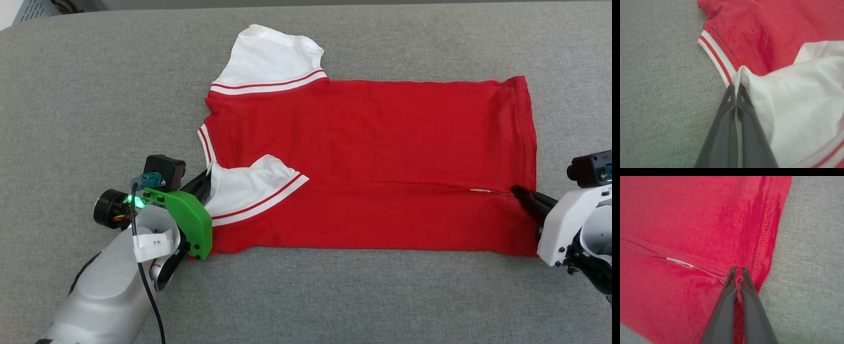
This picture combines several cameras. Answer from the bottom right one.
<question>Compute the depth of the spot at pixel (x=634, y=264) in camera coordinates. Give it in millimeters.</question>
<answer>124</answer>
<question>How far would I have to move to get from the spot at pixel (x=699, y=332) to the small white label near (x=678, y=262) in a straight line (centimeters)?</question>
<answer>6.7</answer>
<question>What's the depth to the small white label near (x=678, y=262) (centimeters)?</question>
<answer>11.4</answer>
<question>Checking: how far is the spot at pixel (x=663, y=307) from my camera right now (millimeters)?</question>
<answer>109</answer>
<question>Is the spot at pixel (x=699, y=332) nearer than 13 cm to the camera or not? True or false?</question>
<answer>True.</answer>
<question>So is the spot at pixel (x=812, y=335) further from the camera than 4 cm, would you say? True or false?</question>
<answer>True.</answer>
